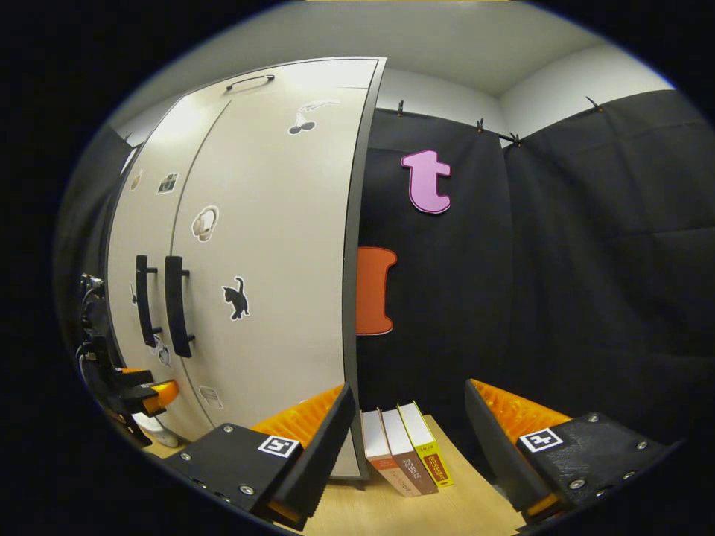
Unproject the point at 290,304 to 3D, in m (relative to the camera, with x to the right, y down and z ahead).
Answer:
(-0.082, 0.048, 0.272)

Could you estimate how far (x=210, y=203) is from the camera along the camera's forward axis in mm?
263

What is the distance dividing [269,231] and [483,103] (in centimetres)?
178.9

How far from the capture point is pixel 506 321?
0.718m

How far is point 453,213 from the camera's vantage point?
720 millimetres

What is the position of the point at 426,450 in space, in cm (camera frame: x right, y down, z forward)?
(9.3, 34.7, 27.2)

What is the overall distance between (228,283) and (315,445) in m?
0.246

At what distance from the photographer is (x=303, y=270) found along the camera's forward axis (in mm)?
275

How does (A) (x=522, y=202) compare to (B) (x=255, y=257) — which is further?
(A) (x=522, y=202)

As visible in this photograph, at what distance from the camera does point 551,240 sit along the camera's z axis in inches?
24.38

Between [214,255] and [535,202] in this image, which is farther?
[535,202]

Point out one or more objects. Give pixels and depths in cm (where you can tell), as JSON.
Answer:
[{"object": "beige shoe cabinet", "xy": [269, 246], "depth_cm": 27.2}, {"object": "small handle", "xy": [250, 79]}, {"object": "wooden table", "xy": [462, 506]}]

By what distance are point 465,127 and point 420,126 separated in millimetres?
224

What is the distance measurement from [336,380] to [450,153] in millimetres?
884

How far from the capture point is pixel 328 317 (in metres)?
0.276

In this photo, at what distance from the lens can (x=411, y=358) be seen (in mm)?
672

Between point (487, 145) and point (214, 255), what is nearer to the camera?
point (214, 255)

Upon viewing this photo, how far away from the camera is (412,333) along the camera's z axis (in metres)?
0.676
